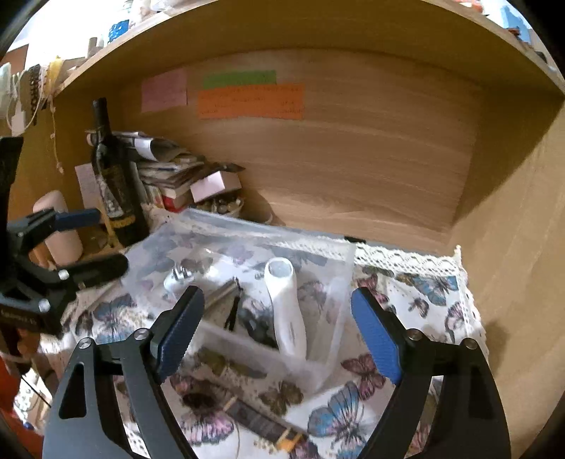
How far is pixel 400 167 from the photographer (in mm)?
318

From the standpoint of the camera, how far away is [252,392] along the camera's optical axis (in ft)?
0.577

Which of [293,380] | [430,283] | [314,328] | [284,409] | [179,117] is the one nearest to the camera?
[284,409]

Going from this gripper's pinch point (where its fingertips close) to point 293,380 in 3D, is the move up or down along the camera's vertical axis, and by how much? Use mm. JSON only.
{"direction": "down", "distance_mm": 113}

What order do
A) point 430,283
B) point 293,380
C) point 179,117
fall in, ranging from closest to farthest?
point 293,380
point 430,283
point 179,117

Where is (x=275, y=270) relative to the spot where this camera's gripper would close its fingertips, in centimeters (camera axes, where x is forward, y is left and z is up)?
(14.9, 0.3, -0.9)

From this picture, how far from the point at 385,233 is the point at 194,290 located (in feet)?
1.269

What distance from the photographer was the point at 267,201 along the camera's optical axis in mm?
437

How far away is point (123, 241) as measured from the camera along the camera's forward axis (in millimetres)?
354

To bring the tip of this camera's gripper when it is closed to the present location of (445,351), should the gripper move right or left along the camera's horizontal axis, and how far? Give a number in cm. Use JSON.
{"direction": "right", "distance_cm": 6.5}

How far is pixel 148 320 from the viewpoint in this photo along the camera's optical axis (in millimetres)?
234

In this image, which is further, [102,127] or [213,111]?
[213,111]

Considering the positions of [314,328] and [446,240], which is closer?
[314,328]

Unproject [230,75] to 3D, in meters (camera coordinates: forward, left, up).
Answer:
(0.314, 0.083, 0.288)

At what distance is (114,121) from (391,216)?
2.274ft

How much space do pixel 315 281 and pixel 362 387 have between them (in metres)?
0.164

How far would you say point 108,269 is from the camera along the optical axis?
0.356 feet

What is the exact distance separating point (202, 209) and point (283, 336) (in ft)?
0.898

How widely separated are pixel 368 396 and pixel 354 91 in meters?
0.409

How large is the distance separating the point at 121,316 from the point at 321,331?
0.268 meters

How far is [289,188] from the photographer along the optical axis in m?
0.409

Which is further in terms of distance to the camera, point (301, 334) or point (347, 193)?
point (347, 193)

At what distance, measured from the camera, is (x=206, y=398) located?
0.165 metres

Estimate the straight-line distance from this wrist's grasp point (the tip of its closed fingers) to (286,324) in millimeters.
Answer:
107

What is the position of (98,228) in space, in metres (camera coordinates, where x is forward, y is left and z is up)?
(0.409, 0.440, 0.015)

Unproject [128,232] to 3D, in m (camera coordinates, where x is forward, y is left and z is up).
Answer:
(0.348, 0.282, 0.004)

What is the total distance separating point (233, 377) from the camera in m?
0.188
